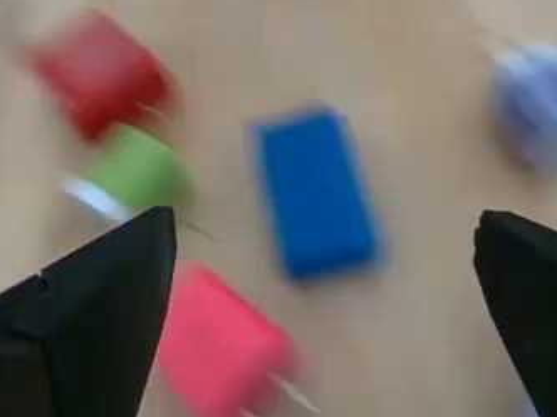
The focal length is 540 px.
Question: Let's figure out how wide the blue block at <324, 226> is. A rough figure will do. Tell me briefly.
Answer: The true width of the blue block at <324, 226> is 0.03 metres.

